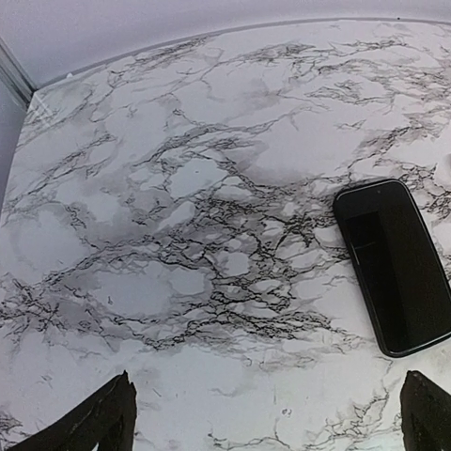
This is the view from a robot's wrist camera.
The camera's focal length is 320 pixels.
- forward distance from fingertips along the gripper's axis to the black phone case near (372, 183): 0.208 m.
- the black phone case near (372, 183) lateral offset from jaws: Right: 0.097 m.
